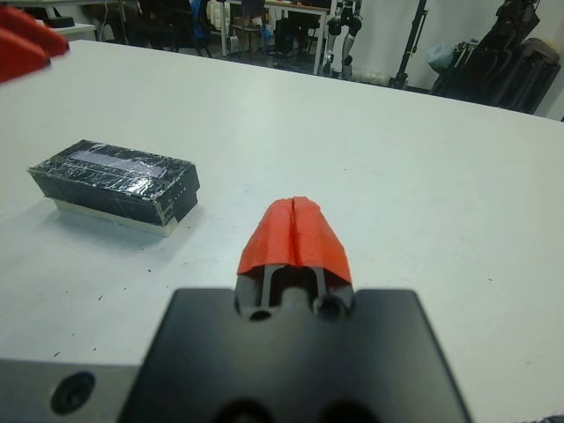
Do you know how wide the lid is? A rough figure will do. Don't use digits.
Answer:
Two inches.
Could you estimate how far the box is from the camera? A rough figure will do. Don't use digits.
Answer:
Eight inches.
